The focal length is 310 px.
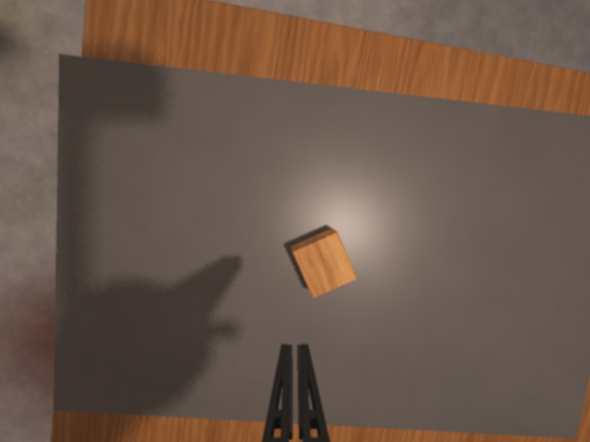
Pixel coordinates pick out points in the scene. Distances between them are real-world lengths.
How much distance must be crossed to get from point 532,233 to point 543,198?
29mm

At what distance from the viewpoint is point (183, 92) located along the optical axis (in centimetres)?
22.7

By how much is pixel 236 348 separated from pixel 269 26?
248 millimetres

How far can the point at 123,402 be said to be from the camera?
9.84 inches

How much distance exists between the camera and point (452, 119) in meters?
0.244

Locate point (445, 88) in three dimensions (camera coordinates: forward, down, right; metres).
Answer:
(0.241, -0.101, 0.114)

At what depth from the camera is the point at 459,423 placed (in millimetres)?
274

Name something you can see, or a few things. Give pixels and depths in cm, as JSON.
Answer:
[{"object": "block", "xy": [323, 262], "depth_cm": 22.7}]

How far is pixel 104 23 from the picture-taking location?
21.8 cm

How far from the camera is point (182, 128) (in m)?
0.230

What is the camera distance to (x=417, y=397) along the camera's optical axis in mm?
268

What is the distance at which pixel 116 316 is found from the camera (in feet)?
0.793

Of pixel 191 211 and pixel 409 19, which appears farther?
pixel 409 19

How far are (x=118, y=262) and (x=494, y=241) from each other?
29.8cm

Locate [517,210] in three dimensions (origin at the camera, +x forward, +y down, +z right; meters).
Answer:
(0.256, -0.008, 0.178)

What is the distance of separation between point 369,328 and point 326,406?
0.077m

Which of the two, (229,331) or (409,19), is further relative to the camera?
(409,19)
